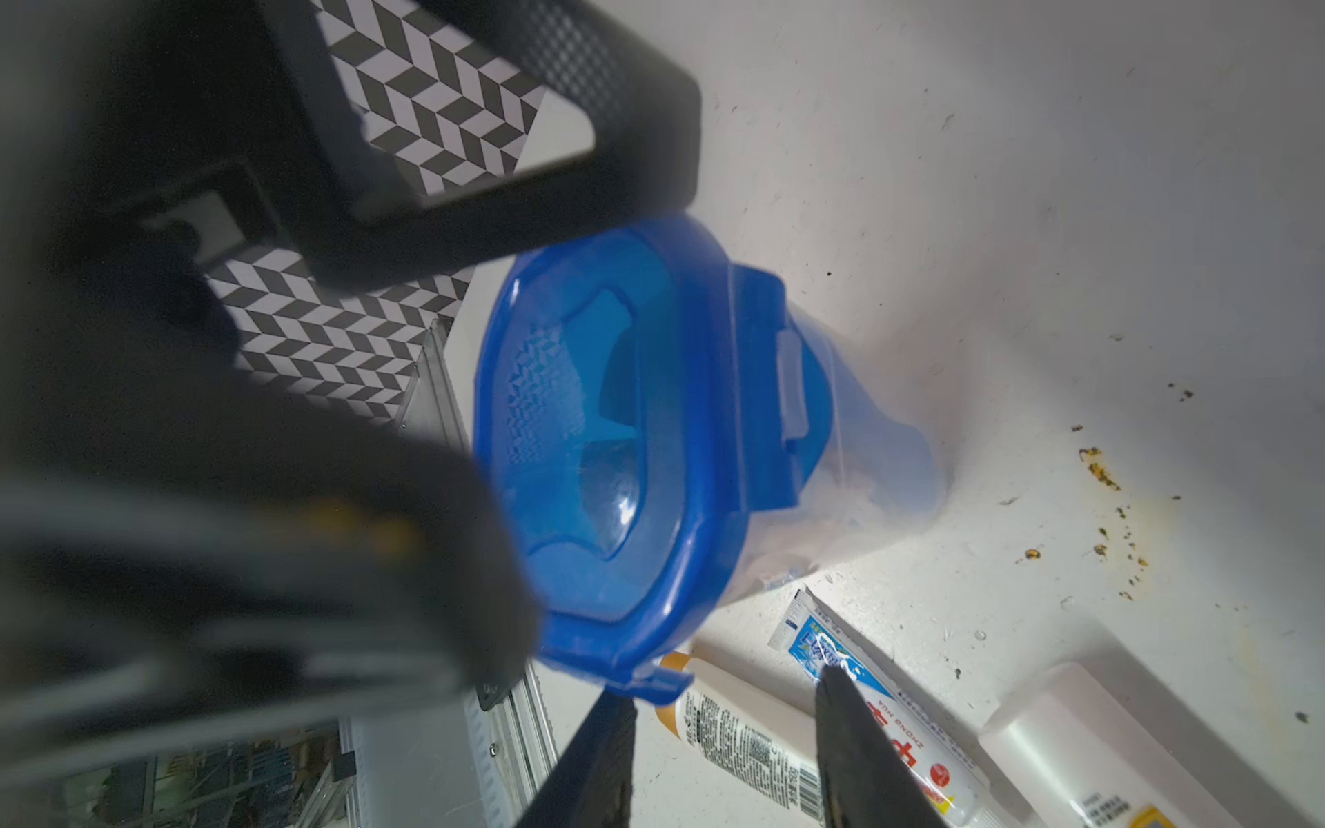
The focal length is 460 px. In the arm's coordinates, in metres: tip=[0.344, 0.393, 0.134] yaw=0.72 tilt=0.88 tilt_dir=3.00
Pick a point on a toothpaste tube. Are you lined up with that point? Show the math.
Toothpaste tube: at (811, 639)
Going straight down, the gripper lands at: (882, 609)
Error right in the image ≈ -0.030 m
Error up in the image ≈ -0.015 m
Image right, in the arm's axes = (cos(yaw), sin(yaw)) = (cos(0.72), sin(0.72)) = (0.752, 0.659)
Image up, in the arm's axes = (-sin(yaw), cos(yaw)) = (-0.659, 0.752)
Move = error right * image right + error up * image up = -0.030 * (0.752, 0.659) + (-0.015) * (-0.659, 0.752) = (-0.013, -0.031) m
Target = tip + move = (0.344, 0.393) + (-0.013, -0.031) = (0.331, 0.362) m
Distance to move = sqrt((-0.013)^2 + (-0.031)^2) = 0.034 m
Lined up (within 0.02 m)? 0.034 >= 0.02, so no
